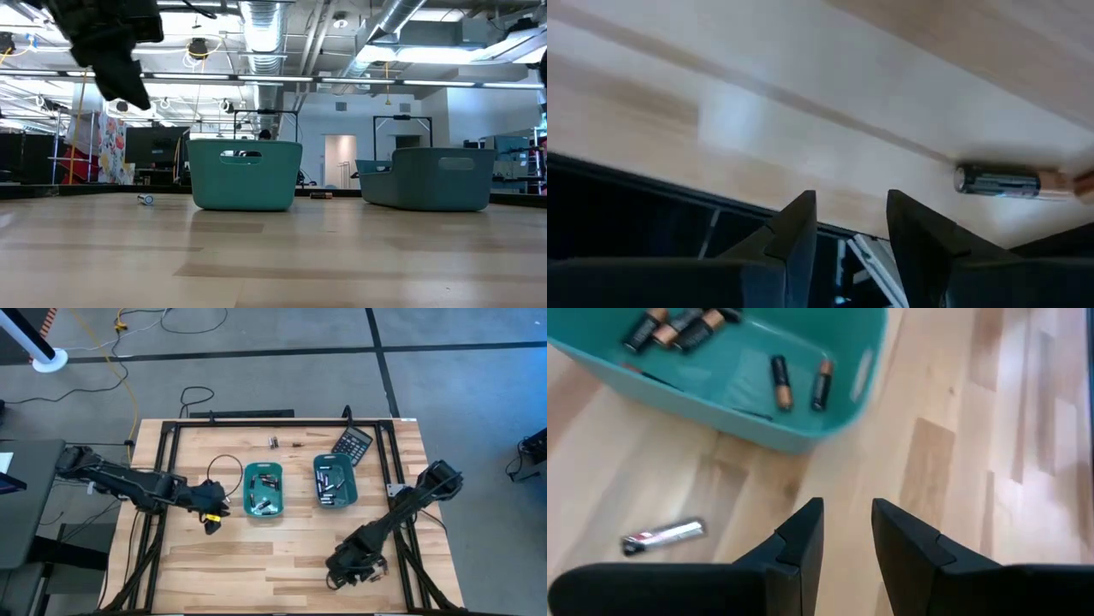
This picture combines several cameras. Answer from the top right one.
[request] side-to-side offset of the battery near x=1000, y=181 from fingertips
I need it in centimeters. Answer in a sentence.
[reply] The lateral offset of the battery near x=1000, y=181 from the gripper fingertips is 7.4 centimeters to the right.
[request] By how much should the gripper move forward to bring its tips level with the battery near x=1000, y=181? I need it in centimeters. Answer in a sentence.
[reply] The axial distance from the jaws to the battery near x=1000, y=181 is 2.5 centimeters.
